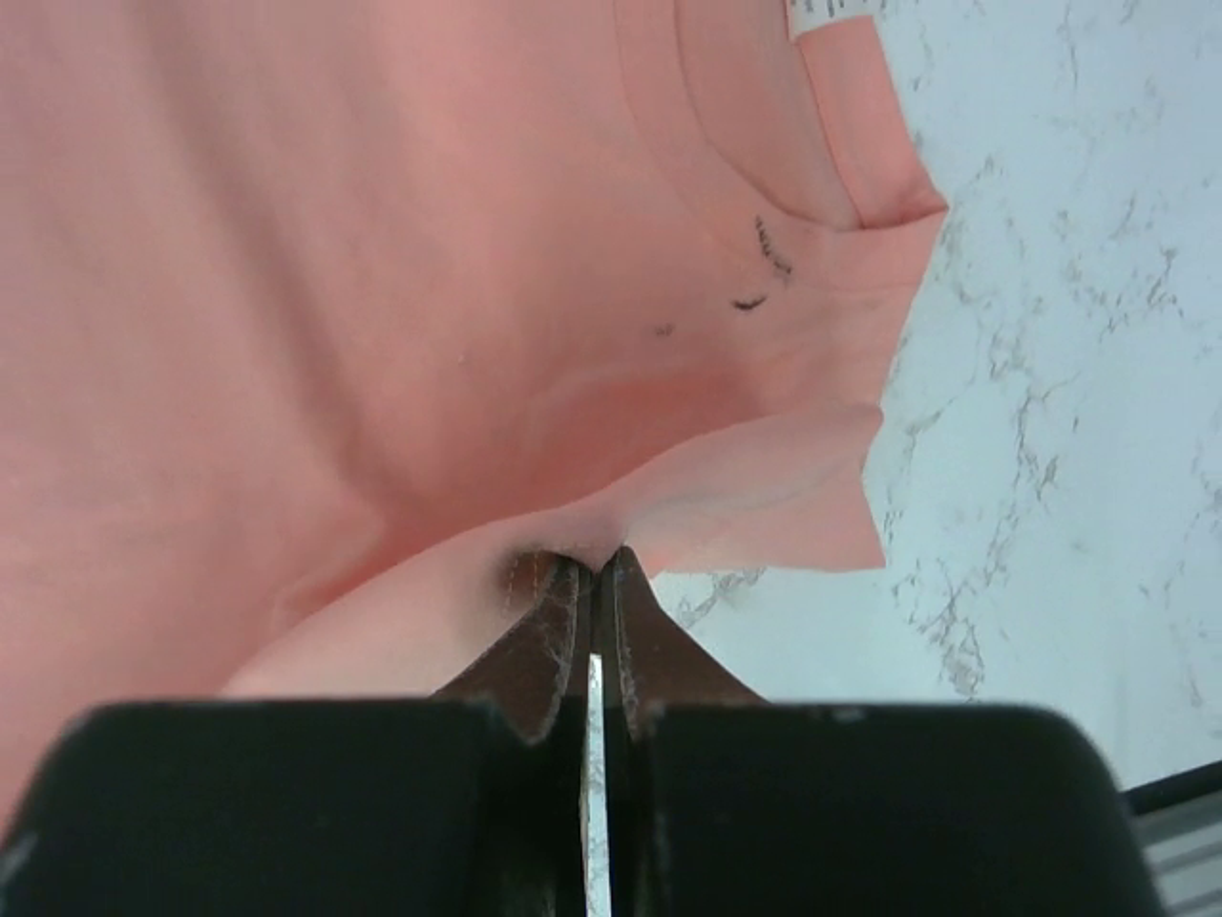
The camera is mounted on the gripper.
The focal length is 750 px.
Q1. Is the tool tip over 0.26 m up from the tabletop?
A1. no

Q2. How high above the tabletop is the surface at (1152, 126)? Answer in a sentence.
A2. Its height is 0.00 m.

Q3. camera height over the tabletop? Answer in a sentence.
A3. It's 0.26 m up.

